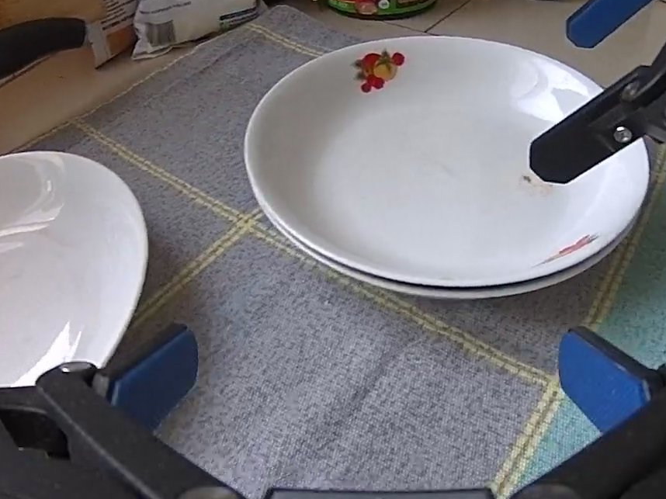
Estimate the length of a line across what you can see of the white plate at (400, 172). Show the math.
Real size ≈ 17.0 cm
Edges: (245, 154), (647, 169)
Size in pixels = √((647 − 245)² + (169 − 154)²) = 402 px
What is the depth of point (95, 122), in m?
0.330
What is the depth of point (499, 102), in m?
0.309
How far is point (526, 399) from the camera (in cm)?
19.5
